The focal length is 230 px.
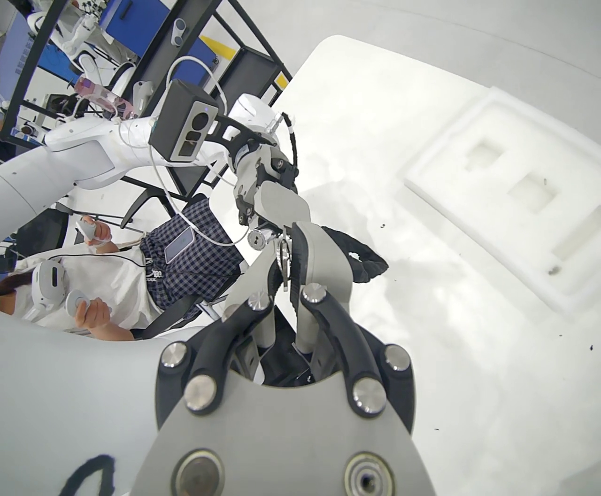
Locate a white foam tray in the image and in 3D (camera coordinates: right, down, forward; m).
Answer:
(517, 188), at (0.345, -0.080, 0.319)

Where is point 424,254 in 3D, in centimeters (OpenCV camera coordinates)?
(23.8, 2.6, 39.9)

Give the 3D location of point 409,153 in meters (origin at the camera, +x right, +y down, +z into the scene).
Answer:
(0.231, -0.171, 0.434)

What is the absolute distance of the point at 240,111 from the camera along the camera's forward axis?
1.103ft

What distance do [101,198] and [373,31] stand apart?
131.72 inches

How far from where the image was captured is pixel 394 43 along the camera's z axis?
1.20m

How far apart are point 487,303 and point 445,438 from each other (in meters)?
0.23

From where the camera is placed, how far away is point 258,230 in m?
0.21

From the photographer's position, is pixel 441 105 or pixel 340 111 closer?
pixel 441 105

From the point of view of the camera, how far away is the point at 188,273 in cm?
76.1

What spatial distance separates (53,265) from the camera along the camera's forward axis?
2.177 ft

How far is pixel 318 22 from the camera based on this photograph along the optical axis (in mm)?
1520

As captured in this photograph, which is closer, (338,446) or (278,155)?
(338,446)

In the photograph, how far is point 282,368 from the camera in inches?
32.97

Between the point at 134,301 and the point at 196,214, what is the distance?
36.4 cm

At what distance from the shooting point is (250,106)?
12.93 inches

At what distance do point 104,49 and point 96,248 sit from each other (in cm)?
243.8

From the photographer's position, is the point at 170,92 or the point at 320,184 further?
the point at 320,184
